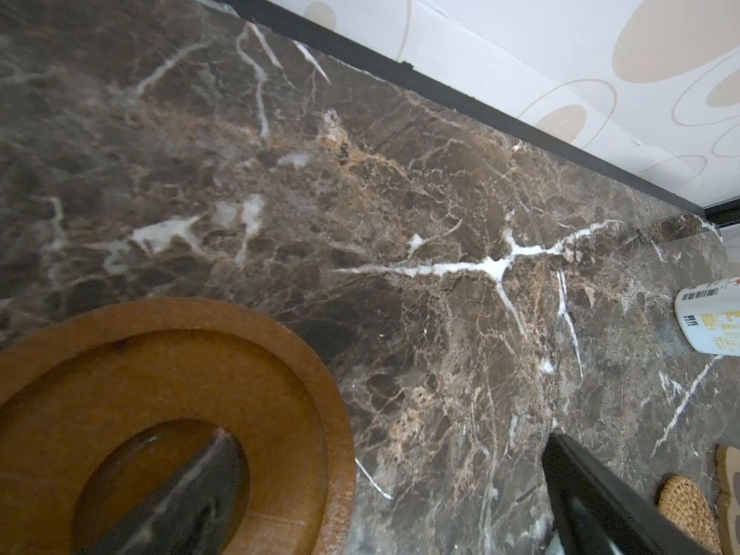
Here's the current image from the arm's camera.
Operator: Which one is closer up, point (213, 27) or the brown disc coaster @ (143, 422)?
Robot: the brown disc coaster @ (143, 422)
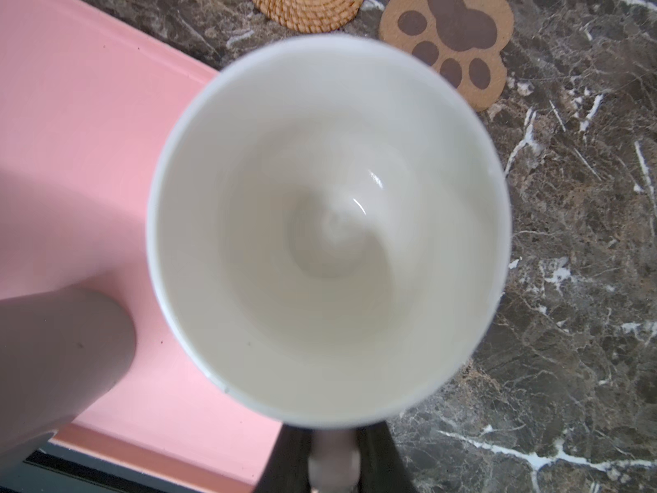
Operator: Which one is closer up, point (249, 398) or point (518, 61)?
Robot: point (249, 398)
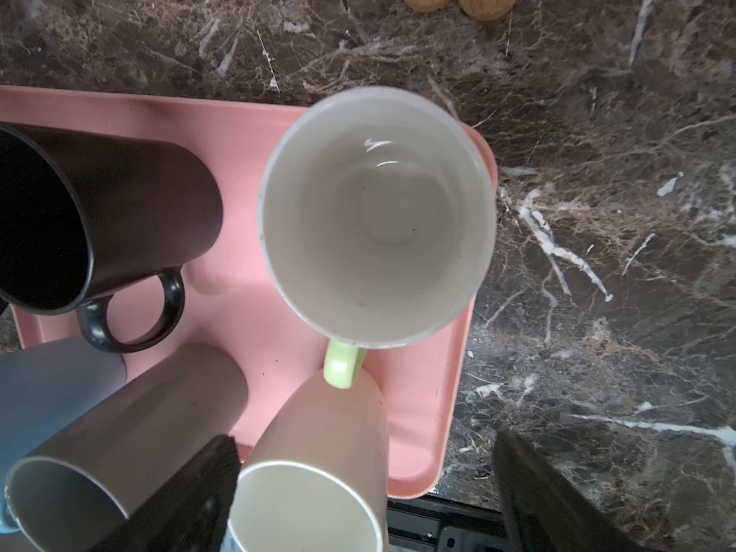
Operator: Which one is closer up, point (365, 445) or point (458, 330)?
Robot: point (365, 445)
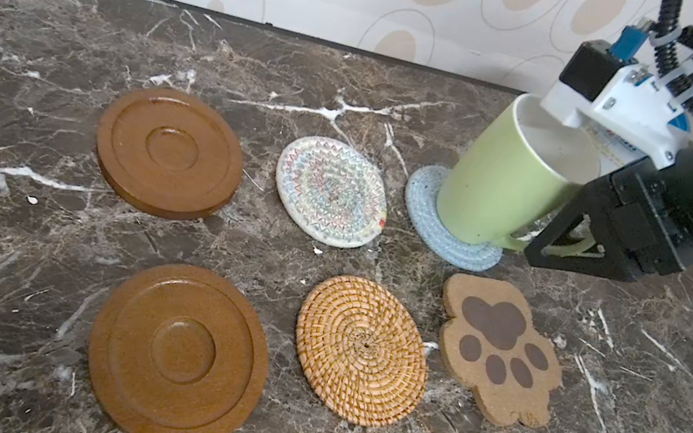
Operator: Which one is closer up, the whitish woven round @ (331, 192) or the brown disc @ (178, 356)?
Robot: the brown disc
